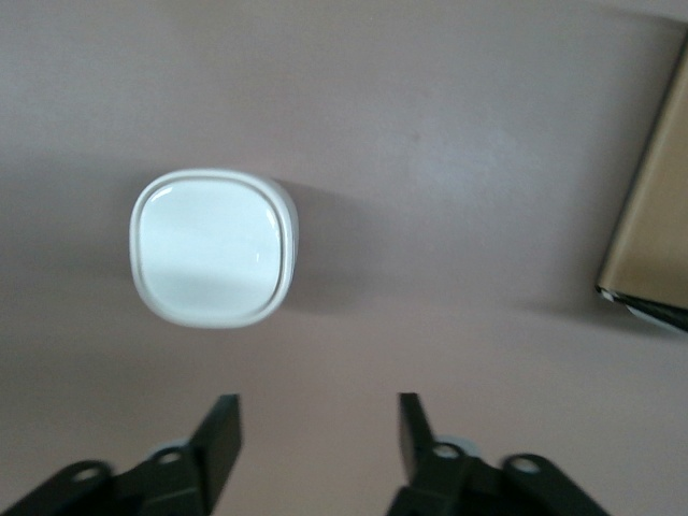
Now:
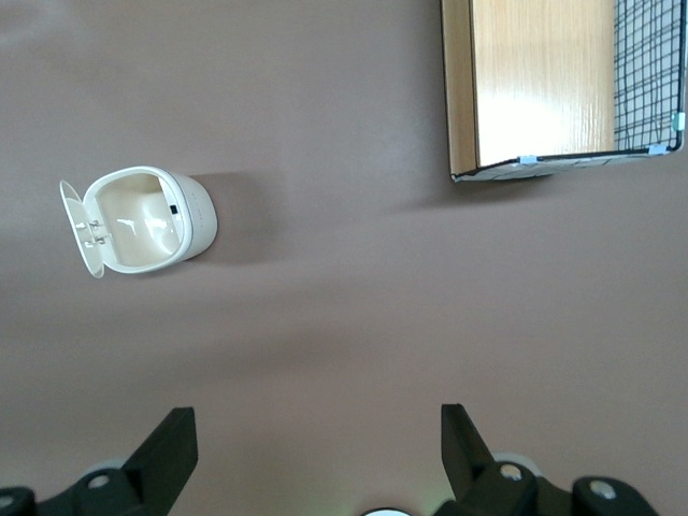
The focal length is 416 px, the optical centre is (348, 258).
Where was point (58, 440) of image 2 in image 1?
out of view
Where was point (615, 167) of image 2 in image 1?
out of view
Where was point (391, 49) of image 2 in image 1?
[593, 109]
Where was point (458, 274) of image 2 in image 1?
[558, 398]
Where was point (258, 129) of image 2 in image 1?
[389, 150]
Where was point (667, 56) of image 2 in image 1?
out of view
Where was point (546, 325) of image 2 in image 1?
[629, 478]
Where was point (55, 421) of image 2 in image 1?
out of view
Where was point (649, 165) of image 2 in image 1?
out of view
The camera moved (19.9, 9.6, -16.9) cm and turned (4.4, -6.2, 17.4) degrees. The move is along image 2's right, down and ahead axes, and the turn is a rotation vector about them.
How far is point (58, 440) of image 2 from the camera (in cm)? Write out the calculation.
In image 1: out of view, so can't triangulate
Depth by eye ≈ 70.7 cm
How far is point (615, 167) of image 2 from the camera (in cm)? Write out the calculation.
In image 1: out of view, so can't triangulate
Depth by eye ≈ 62.4 cm
